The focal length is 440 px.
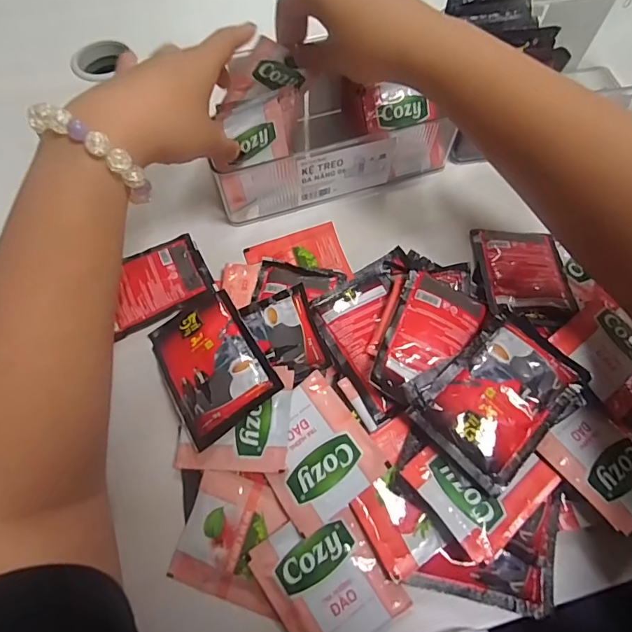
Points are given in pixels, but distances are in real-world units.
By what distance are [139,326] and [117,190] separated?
4.85 inches

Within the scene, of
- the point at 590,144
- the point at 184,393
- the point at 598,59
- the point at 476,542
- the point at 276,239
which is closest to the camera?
the point at 590,144

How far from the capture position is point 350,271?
0.343 m

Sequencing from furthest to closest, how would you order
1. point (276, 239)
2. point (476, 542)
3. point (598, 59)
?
point (598, 59), point (276, 239), point (476, 542)

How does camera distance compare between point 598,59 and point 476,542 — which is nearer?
point 476,542

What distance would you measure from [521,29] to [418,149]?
11.9 centimetres

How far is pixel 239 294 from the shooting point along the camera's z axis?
0.334 metres

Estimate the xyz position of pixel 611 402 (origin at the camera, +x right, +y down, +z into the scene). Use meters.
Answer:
(0.190, 0.055, 0.285)

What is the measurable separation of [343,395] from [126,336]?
165 mm

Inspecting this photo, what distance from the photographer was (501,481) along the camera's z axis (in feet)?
0.848

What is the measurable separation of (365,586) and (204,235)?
0.275m

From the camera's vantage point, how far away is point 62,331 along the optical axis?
0.775ft

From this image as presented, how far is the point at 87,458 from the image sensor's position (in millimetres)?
252

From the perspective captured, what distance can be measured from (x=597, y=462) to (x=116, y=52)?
1.926 feet

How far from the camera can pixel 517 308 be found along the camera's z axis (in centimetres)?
31.8

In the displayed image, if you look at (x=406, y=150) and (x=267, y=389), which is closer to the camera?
(x=267, y=389)

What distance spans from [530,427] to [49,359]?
27.5 cm

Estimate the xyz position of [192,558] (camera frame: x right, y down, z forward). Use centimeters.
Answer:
(-7.3, 14.2, 26.8)

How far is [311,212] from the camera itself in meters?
0.378

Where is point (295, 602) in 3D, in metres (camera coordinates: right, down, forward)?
(-0.012, 0.159, 0.253)

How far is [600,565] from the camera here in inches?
10.59

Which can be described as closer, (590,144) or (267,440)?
(590,144)

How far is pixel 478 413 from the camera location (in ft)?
0.881
